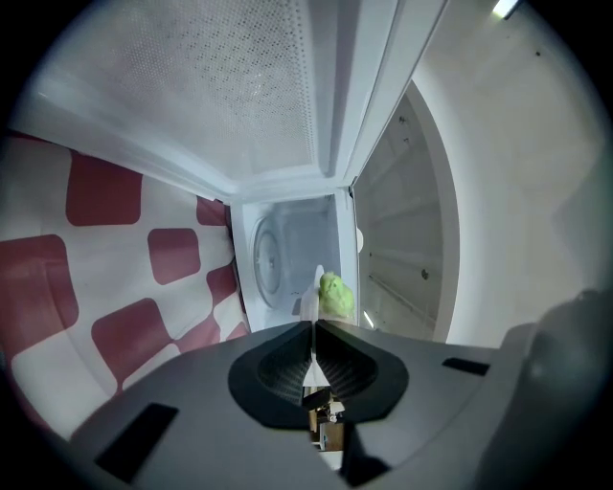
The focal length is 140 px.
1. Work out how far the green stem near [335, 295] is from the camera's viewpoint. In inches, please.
approximately 4.5in
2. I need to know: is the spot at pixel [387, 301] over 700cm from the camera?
nope
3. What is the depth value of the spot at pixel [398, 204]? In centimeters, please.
approximately 301.2cm
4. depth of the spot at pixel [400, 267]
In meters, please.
approximately 3.133m
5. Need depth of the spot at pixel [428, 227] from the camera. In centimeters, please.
approximately 222.6cm
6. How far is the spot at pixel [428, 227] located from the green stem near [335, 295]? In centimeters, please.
approximately 309.2cm
